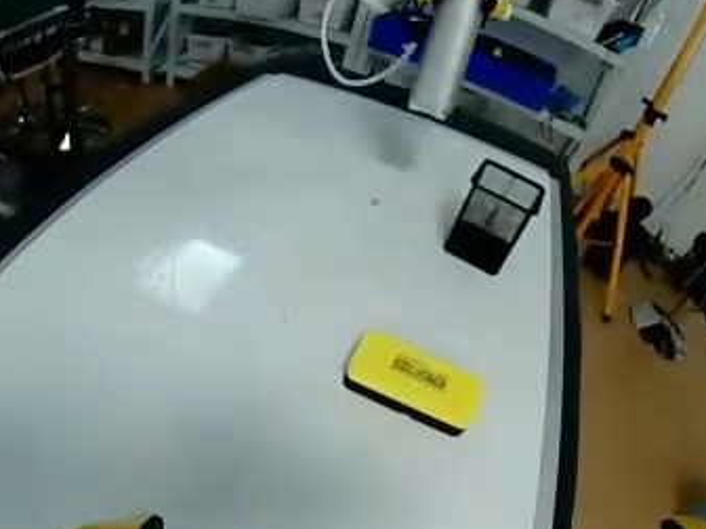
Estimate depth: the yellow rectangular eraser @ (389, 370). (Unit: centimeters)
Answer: Around 35.1 cm.
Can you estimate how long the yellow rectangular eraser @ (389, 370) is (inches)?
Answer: Around 4.3 in.
